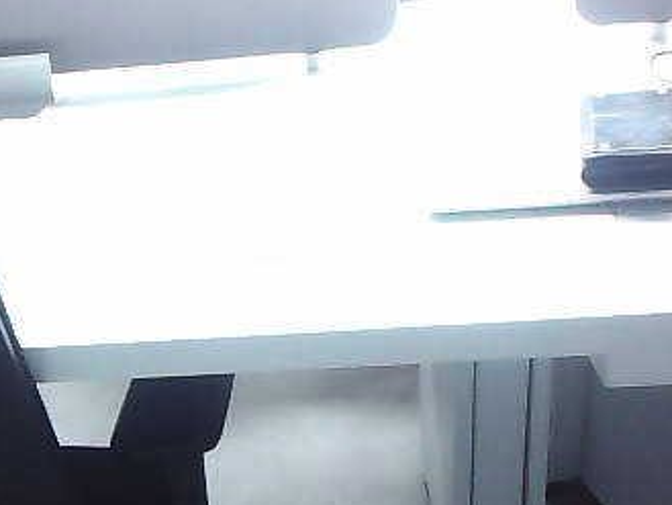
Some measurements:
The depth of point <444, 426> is one hundred twenty-eight centimetres.
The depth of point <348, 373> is one hundred ninety-seven centimetres.
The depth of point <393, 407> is one hundred eighty-four centimetres.
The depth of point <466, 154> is eighty-one centimetres.
